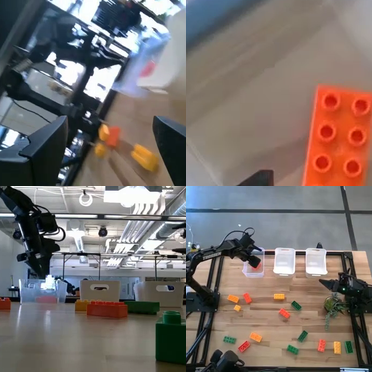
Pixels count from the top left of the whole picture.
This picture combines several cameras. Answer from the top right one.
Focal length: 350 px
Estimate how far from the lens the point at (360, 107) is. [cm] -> 18.0cm.
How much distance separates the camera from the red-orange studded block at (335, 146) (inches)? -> 7.0in.
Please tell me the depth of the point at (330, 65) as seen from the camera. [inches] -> 8.2in.
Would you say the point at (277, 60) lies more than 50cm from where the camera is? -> No.
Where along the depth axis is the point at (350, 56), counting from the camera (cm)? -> 20.9cm.
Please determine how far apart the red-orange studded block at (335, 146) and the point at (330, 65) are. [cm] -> 5.4cm.
